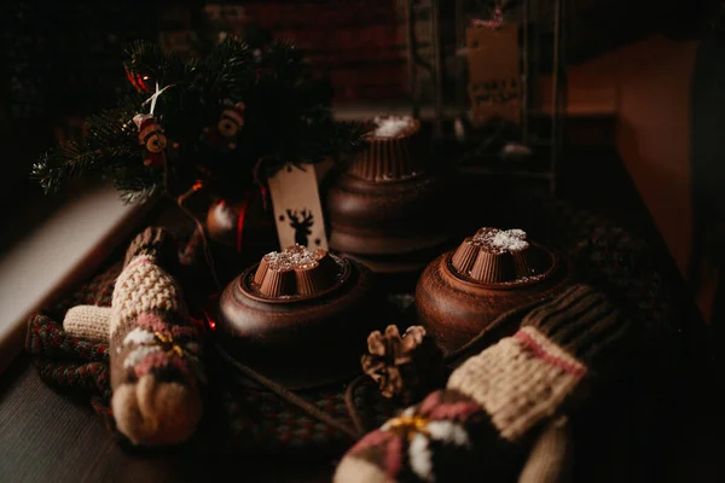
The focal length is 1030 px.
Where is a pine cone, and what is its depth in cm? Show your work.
Location: (404, 364)
Edges: (367, 343), (441, 384)
Apparent size = √((441 - 367)² + (384 - 343)²) = 85 px
True size ≈ 6.5 cm
Depth = focal length · true size / apparent size = 1030 · 6.5 / 85 = 78.8 cm
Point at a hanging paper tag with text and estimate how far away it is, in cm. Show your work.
Location: (494, 74)
Edges: (491, 29), (497, 117)
Apparent size = √((497 - 491)² + (117 - 29)²) = 88 px
True size ≈ 9.6 cm
Depth = focal length · true size / apparent size = 1030 · 9.6 / 88 = 112.4 cm
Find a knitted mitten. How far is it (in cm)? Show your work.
Location: (148, 347)
Edges: (135, 238), (162, 443)
Apparent size = √((162 - 135)² + (443 - 238)²) = 207 px
True size ≈ 15.9 cm
Depth = focal length · true size / apparent size = 1030 · 15.9 / 207 = 79.1 cm
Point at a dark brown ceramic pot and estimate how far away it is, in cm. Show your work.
Location: (300, 316)
Edges: (216, 325), (382, 309)
Apparent size = √((382 - 216)² + (325 - 309)²) = 167 px
True size ≈ 13.5 cm
Depth = focal length · true size / apparent size = 1030 · 13.5 / 167 = 83.3 cm
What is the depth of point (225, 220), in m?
1.01
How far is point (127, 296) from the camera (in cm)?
85.7
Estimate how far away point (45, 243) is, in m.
1.11
